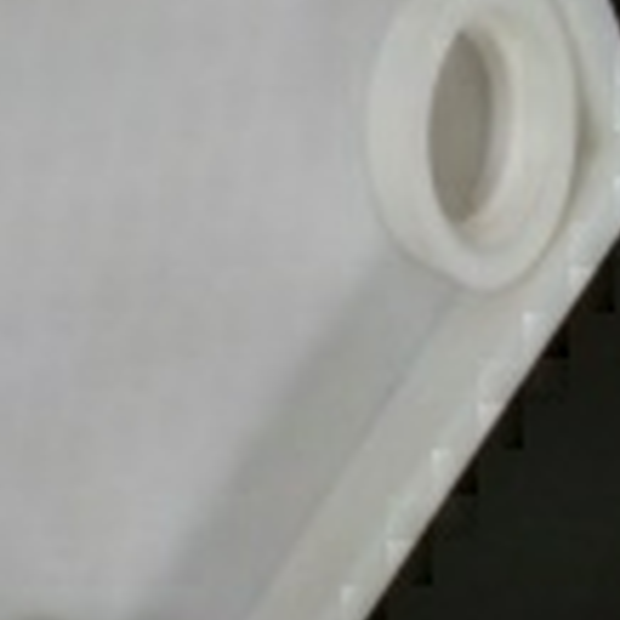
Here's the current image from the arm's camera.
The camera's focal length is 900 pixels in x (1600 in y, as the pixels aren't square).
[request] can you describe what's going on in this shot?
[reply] it's a blurry close-up of a pale, off-white surface with a raised ring around an opening near the top right. a soft shadow runs down from the ring alongside a slanted edge, and the area past that edge is very dark.
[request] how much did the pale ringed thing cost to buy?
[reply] can't tell from a photo
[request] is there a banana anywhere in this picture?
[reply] no, there's no banana in view.
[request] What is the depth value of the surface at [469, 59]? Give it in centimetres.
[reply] Roughly 19.4 cm
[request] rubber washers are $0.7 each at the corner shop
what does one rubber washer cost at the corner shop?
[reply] one rubber washer costs $0.7 there.
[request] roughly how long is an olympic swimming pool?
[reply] 50 metres
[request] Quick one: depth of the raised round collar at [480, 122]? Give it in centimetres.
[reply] Roughly 19.5 cm
